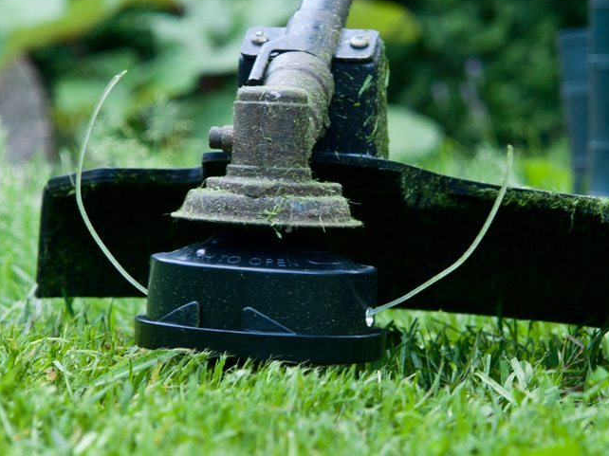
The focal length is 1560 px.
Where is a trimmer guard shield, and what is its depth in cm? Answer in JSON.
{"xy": [431, 234], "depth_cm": 81.1}
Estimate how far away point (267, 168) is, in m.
0.729
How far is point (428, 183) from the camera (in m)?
0.766
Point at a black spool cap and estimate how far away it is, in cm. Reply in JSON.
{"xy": [261, 300], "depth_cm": 72.2}
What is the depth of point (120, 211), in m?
0.820
